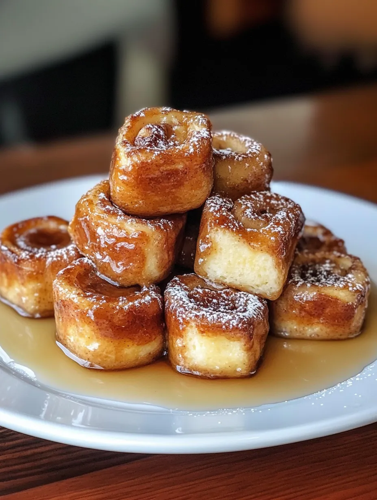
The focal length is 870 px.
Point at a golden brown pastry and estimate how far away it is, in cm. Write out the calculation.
Pixel: (125, 239)
Opposite edges: (74, 215), (173, 263)
Apparent span = √((173 − 74)² + (263 − 215)²) = 110 px
Actual span ≈ 4.4 cm
Depth = focal length × actual span / apparent span = 870 × 4.4 / 110 = 34.8 cm
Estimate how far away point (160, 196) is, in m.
0.342
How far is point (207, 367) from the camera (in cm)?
33.5
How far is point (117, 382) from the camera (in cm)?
33.4
